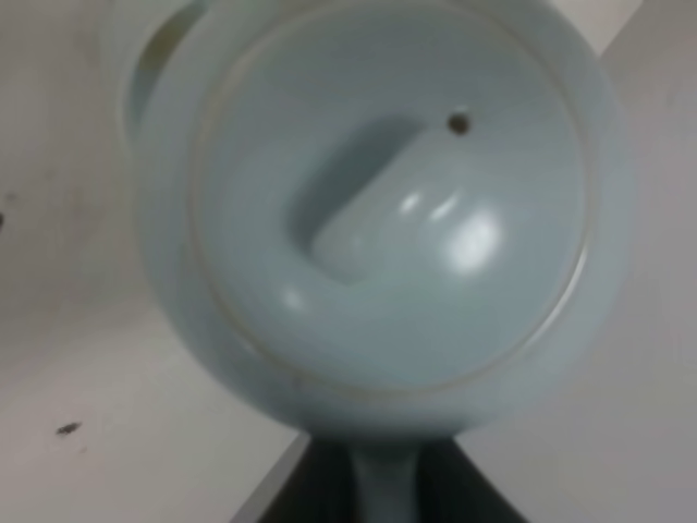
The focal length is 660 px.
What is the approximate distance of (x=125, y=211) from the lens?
0.233 metres

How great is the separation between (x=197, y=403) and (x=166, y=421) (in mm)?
18

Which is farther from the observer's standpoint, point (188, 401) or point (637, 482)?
point (637, 482)

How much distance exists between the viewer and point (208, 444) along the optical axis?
37.5 cm

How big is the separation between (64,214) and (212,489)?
0.253m

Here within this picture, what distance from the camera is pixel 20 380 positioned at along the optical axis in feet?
0.808

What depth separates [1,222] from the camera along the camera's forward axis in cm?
20.2

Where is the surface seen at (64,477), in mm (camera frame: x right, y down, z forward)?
(-128, 96, 300)

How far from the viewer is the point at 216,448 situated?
0.385 m

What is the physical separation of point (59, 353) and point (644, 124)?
383 mm

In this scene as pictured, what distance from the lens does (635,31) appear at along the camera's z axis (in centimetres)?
43.8

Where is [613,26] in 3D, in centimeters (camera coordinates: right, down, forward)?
(16.3, -14.7, 41.6)

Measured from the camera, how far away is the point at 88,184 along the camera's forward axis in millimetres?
216

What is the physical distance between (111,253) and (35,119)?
0.205 ft

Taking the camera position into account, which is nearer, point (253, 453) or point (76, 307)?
point (76, 307)

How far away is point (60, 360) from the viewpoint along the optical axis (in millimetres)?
254

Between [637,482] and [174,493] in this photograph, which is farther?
[637,482]

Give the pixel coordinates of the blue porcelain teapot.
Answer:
[392, 208]
